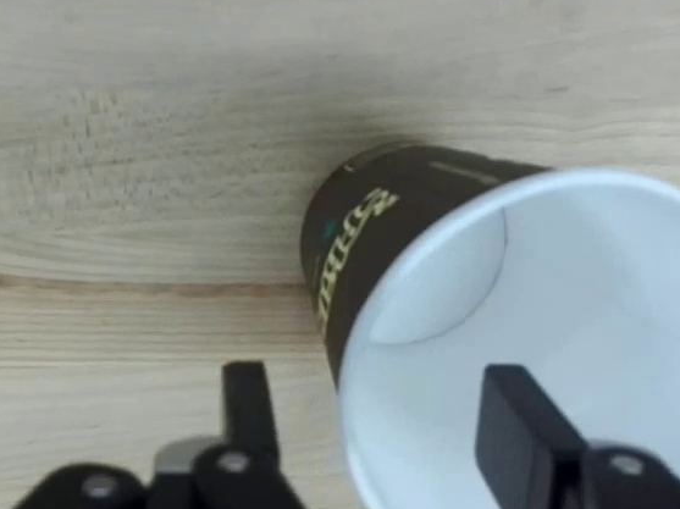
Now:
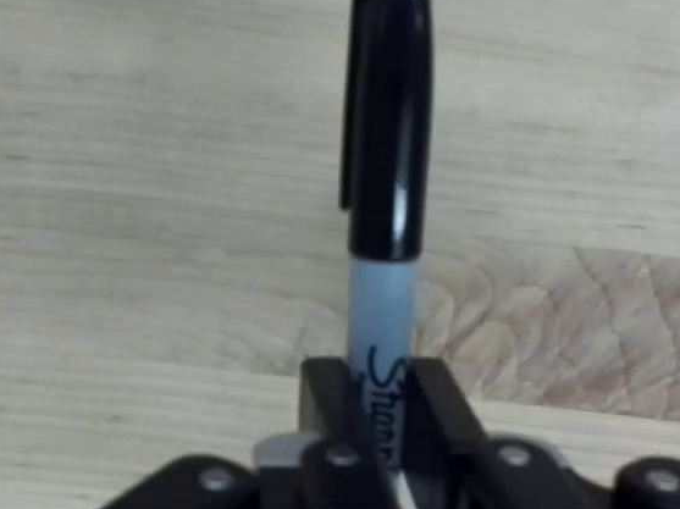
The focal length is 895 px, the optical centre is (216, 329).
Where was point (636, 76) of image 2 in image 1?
out of view
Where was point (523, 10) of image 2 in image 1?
out of view
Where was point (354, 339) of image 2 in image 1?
moved
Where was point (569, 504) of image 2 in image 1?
on the gripper
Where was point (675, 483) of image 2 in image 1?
on the gripper
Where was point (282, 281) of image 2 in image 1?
out of view
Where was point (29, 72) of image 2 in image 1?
out of view
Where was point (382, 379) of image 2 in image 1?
moved
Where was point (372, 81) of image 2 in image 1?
out of view
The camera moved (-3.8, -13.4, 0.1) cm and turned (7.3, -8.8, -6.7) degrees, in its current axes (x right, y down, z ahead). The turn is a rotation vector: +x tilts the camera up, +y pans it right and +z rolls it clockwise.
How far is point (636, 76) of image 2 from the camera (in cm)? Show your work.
Same point in image 1: out of view, so can't triangulate
Estimated depth ≈ 21.1 cm
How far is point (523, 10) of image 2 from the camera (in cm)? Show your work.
Same point in image 1: out of view, so can't triangulate
Estimated depth ≈ 20.9 cm
